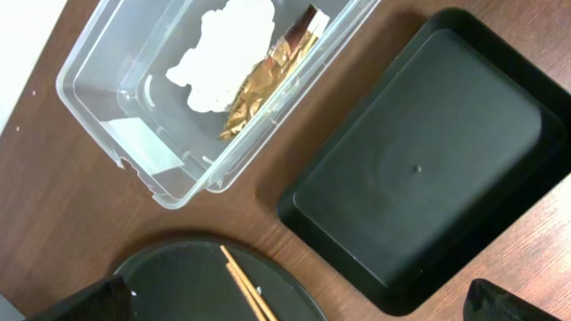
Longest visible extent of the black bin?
11.2 inches.
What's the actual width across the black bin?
7.8 inches.
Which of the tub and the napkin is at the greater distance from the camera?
The tub.
